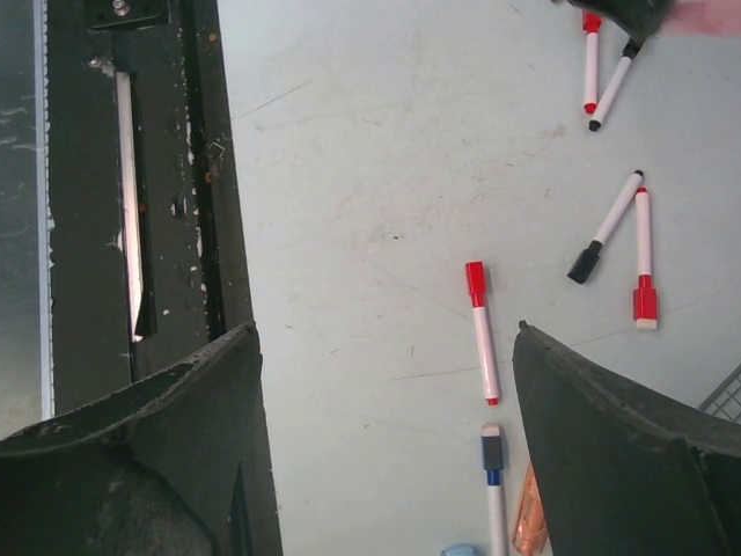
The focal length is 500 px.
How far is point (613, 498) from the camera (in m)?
0.084
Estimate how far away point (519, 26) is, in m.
0.432
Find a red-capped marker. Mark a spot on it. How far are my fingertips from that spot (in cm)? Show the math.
Where the fingertips would meet: at (385, 335), depth ≈ 14.9 cm
Red-capped marker: at (474, 266), depth ≈ 37.2 cm
Forward = object depth - fingertip depth = 37.2 - 14.9 = 22.3 cm
Right of the fingertips ≈ 6.3 cm
Down from the fingertips ≈ -2.5 cm
Total distance = √(forward² + right² + down²) = √(22.3² + 6.3² + (-2.5)²) = 23.3 cm
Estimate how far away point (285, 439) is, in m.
0.359
